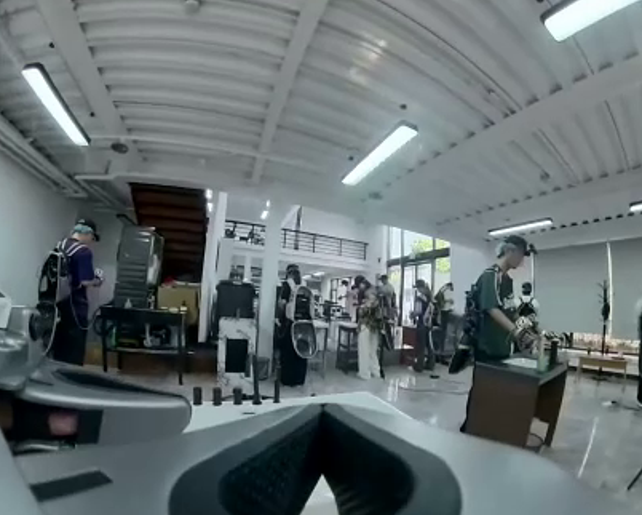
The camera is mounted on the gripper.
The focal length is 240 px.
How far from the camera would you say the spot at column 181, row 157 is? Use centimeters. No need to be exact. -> 300
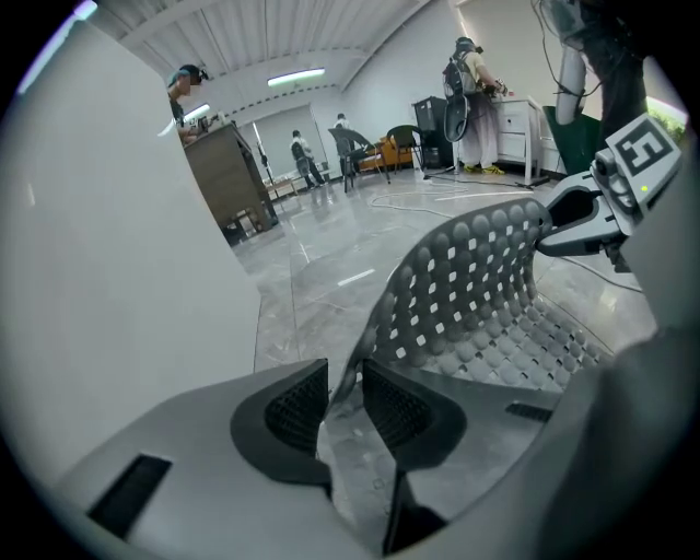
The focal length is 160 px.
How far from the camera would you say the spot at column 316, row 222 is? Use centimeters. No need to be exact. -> 85
